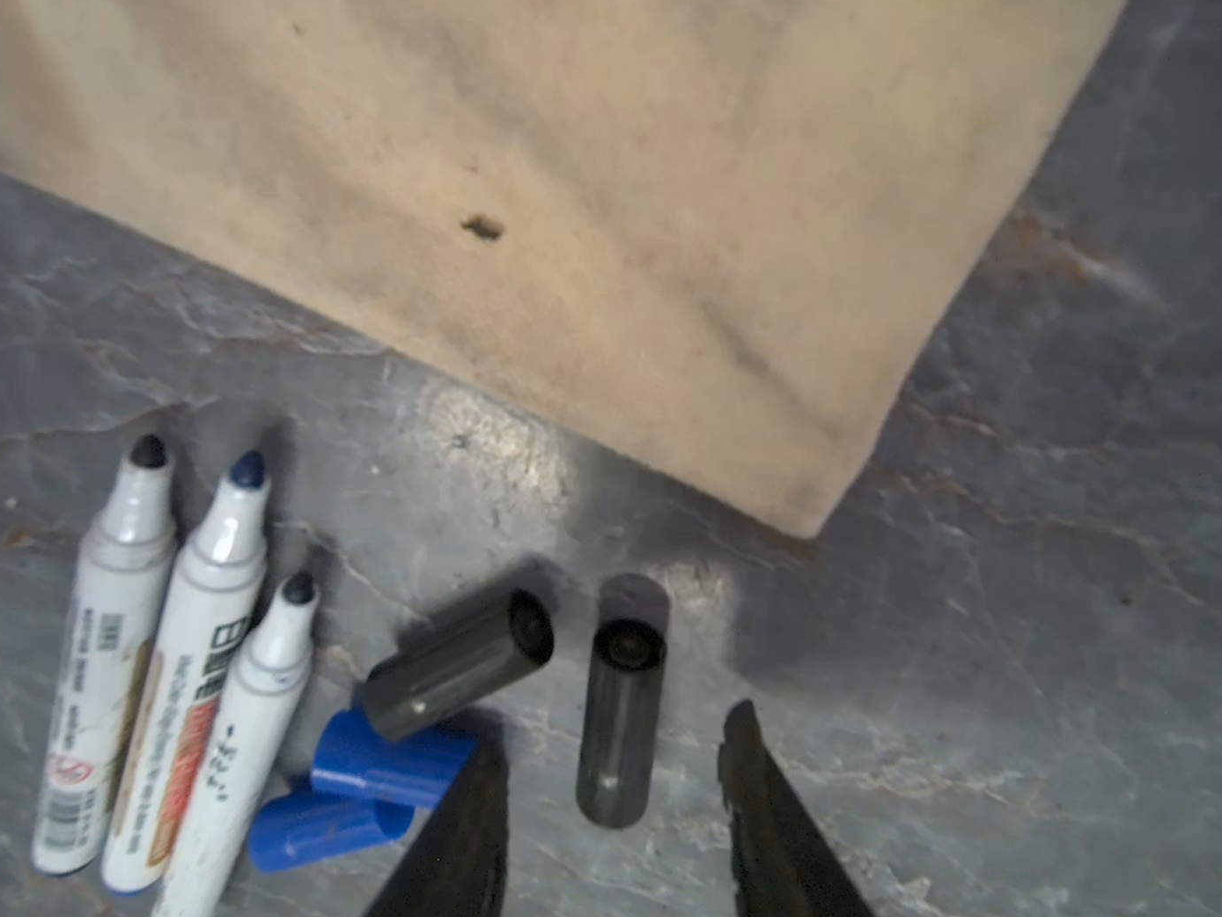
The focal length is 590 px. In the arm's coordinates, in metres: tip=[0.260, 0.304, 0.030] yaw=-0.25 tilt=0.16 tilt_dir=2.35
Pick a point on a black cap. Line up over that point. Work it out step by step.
Black cap: pixel (620, 674)
Where the gripper would land: (616, 735)
Gap right in the image ≈ 0.001 m
Gap up in the image ≈ 0.013 m
Image right, in the arm's axes = (cos(yaw), sin(yaw)) = (cos(-0.25), sin(-0.25)) = (0.969, -0.247)
Image up, in the arm's axes = (-sin(yaw), cos(yaw)) = (0.247, 0.969)
Move = gap right * image right + gap up * image up = 0.001 * (0.969, -0.247) + 0.013 * (0.247, 0.969) = (0.004, 0.012) m
Goal = tip + move = (0.260, 0.304) + (0.004, 0.012) = (0.264, 0.316) m
Length of the move = sqrt(0.004^2 + 0.012^2) = 0.013 m
Lined up to begin with (within 0.02 m)? 0.013 < 0.02, so yes
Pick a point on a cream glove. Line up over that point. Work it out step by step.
Cream glove: pixel (494, 107)
Where the gripper would land: (616, 735)
Gap right in the image ≈ -0.016 m
Gap up in the image ≈ 0.090 m
Image right, in the arm's axes = (cos(yaw), sin(yaw)) = (cos(-0.25), sin(-0.25)) = (0.969, -0.247)
Image up, in the arm's axes = (-sin(yaw), cos(yaw)) = (0.247, 0.969)
Move = gap right * image right + gap up * image up = -0.016 * (0.969, -0.247) + 0.090 * (0.247, 0.969) = (0.007, 0.091) m
Goal = tip + move = (0.260, 0.304) + (0.007, 0.091) = (0.267, 0.395) m
Length of the move = sqrt(0.007^2 + 0.091^2) = 0.091 m
Lined up to begin with (within 0.02 m)? 0.091 >= 0.02, so no
